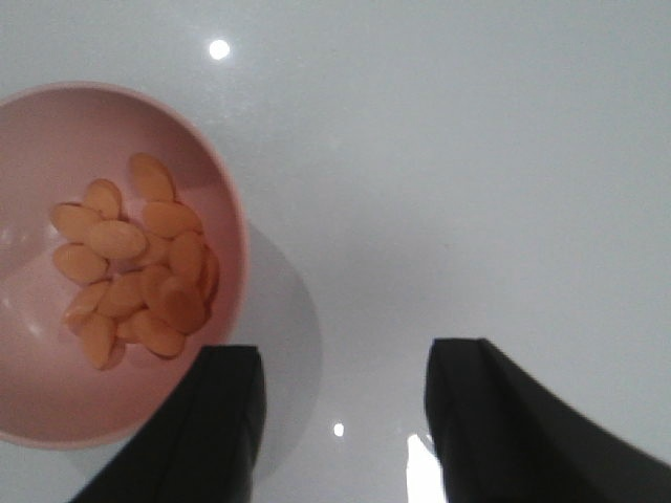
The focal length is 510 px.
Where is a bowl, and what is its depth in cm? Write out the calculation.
Pixel: (68, 133)
Edge pixels: (124, 88), (124, 435)
Span in pixels = 435 - 88 = 347 px
Physical span ≈ 12.9 cm
Distance = focal length · physical span / span in pixels = 510 · 12.9 / 347 = 19.0 cm
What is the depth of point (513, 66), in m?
0.26
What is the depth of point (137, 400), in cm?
20.5
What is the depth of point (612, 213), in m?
0.24
